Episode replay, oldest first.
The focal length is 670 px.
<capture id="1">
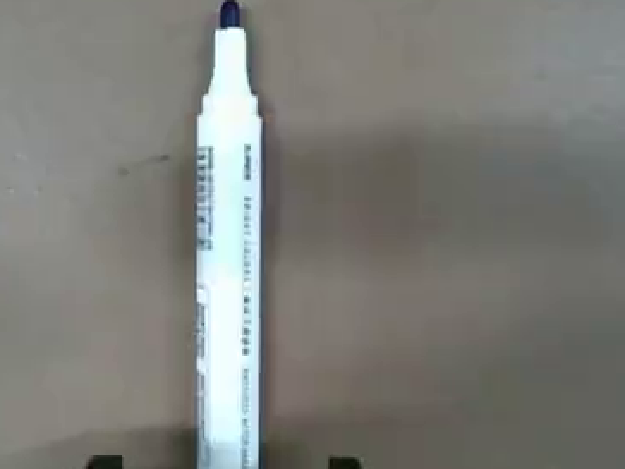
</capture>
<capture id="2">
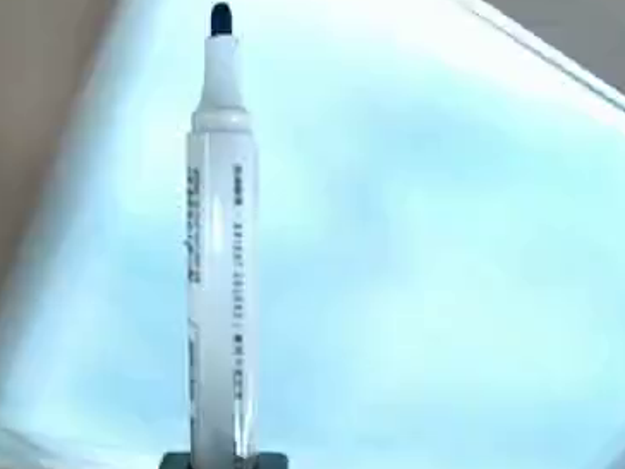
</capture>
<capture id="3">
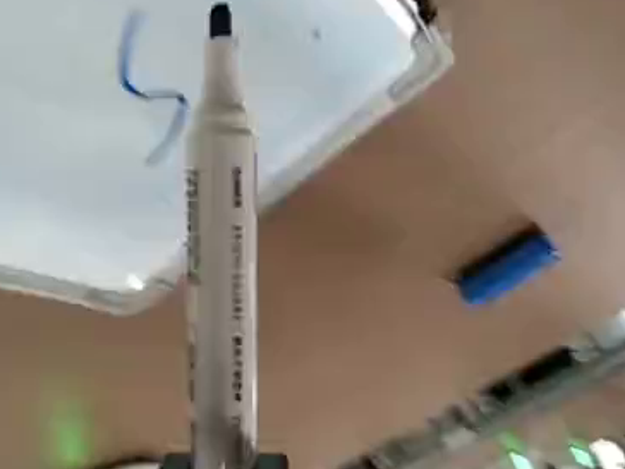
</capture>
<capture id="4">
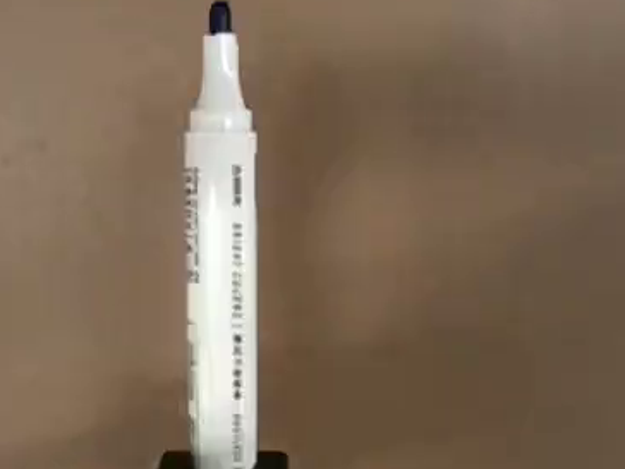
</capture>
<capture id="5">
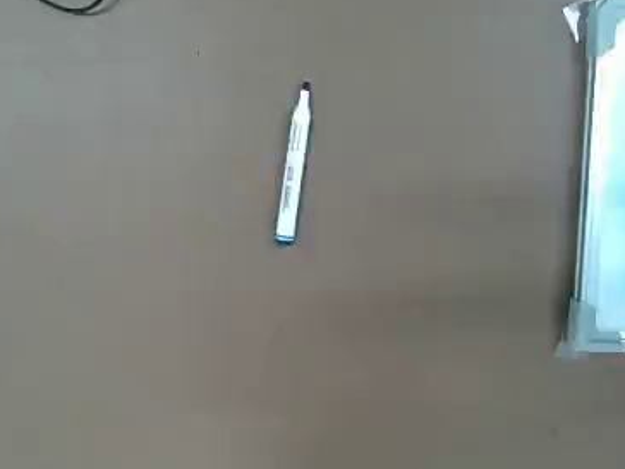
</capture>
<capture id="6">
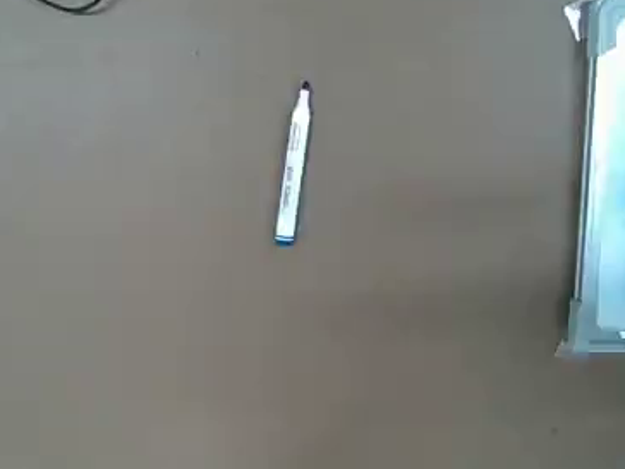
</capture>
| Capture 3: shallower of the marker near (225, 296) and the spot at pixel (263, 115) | marker near (225, 296) |
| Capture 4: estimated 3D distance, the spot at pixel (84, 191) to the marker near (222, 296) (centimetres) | 7 |
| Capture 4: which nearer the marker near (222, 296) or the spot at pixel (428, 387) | marker near (222, 296) |
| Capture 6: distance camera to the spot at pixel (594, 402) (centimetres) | 62 |
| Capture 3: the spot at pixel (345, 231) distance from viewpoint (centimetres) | 56 |
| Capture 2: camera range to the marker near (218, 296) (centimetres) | 14 |
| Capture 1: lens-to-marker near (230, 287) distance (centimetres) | 15 |
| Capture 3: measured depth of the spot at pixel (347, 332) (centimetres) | 73 |
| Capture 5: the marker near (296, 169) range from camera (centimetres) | 57 |
